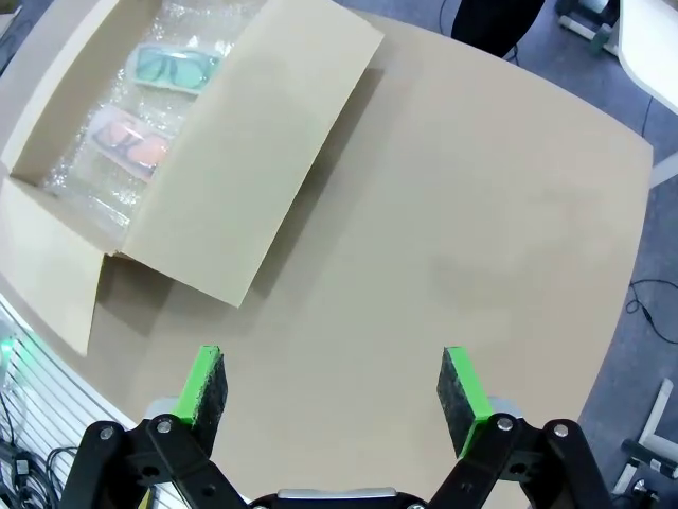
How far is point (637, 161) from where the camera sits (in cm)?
36.7

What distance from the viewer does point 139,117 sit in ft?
1.458

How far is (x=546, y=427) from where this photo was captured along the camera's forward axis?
0.290 ft

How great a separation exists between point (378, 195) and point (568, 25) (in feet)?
5.484

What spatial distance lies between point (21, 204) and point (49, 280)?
0.356 feet

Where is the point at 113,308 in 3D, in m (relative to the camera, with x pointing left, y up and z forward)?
(0.280, -0.057, 0.415)

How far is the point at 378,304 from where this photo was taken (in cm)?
38.1

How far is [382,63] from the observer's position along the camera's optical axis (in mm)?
419

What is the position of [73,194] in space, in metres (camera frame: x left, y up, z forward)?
(0.376, 0.095, 0.444)

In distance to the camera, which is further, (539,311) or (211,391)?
(539,311)

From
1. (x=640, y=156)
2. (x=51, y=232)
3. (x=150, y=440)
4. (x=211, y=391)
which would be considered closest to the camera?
(x=150, y=440)

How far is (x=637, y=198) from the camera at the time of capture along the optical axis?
361mm

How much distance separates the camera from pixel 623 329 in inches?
44.78

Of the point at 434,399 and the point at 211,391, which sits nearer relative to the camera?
the point at 211,391

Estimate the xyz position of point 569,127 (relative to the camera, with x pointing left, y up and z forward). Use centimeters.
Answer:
(-27.6, 16.1, 38.2)

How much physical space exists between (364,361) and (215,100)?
29.5cm

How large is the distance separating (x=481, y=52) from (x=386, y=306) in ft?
1.104

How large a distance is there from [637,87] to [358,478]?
191.0 cm

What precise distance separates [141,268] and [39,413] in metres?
0.505

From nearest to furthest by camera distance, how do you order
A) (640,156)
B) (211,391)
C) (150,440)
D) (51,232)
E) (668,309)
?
1. (150,440)
2. (211,391)
3. (51,232)
4. (640,156)
5. (668,309)

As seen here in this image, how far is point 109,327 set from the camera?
41.3 centimetres

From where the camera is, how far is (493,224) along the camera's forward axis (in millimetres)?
378

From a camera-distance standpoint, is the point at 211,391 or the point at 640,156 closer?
the point at 211,391
